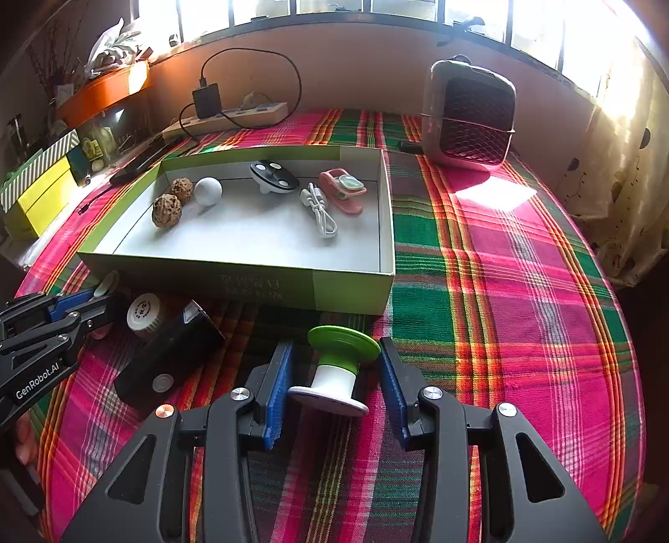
Prompt: From the camera's point of view, is the surface at (357, 212) or the surface at (312, 323) farther away?
Response: Farther: the surface at (357, 212)

Prompt: Roughly how much farther back than the surface at (371, 333) is the surface at (414, 257)? [metres]
Response: Just about 0.035 metres.

Prompt: I'd like the distance from the camera to the surface at (145, 353). [metres]
Response: 0.097 metres.

Prompt: Which is the more distant of the surface at (458, 339) and the surface at (504, 98)?
Response: The surface at (504, 98), by depth.

Prompt: Any idea how far the surface at (371, 333) is from the surface at (145, 353)? [metres]
Response: approx 0.118 metres

Prompt: how far away is the surface at (414, 257) from the surface at (458, 339)
[metres]
Response: Close to 0.064 metres.

